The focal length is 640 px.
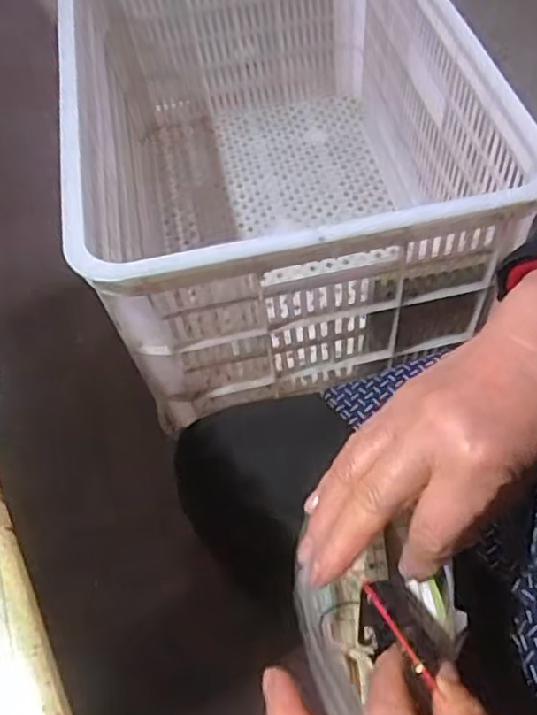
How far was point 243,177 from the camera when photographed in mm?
967

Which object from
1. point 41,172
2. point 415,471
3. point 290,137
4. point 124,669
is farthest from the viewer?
point 41,172

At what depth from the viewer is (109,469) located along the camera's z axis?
41.90 inches

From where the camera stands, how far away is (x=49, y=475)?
1.038 metres

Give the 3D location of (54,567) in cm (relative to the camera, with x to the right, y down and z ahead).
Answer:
(-31.7, 31.1, 101.6)

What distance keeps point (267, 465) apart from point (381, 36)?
661mm

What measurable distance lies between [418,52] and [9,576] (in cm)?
72.3

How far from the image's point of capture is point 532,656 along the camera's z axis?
352mm

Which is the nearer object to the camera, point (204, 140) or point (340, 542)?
point (340, 542)

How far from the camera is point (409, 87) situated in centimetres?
81.4

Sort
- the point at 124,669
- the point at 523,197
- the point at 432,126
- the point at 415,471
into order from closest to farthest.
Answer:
the point at 415,471 → the point at 523,197 → the point at 432,126 → the point at 124,669

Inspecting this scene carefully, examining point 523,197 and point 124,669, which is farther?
point 124,669

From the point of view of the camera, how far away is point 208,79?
999 millimetres

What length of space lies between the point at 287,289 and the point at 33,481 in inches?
25.62

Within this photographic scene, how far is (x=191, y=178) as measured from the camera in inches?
38.45

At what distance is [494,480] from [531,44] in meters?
1.878

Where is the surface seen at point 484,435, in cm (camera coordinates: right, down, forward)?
(8.8, 3.1, 25.6)

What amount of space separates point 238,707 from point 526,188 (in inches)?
30.57

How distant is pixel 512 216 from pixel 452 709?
395mm

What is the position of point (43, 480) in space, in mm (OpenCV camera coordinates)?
(-343, 184, 1035)

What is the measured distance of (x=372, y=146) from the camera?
0.970 m

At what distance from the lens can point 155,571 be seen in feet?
3.458

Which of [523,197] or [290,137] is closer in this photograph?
[523,197]
